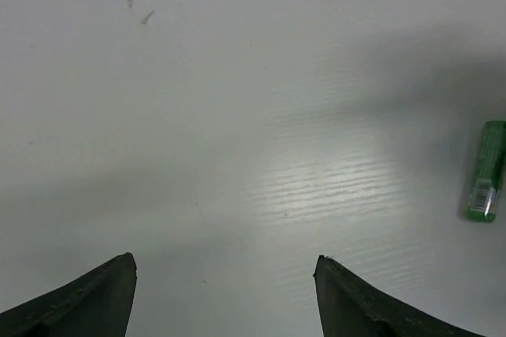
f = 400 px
Does the green tube lie left or right of the jaws? Reply in plain English. Compared with the jaws, the green tube is off to the right.
Project the fingertip-to-green tube vector onto the approach axis: how long is it in inches? Reply in plain English. The approach depth from the fingertips to the green tube is about 4.8 in.
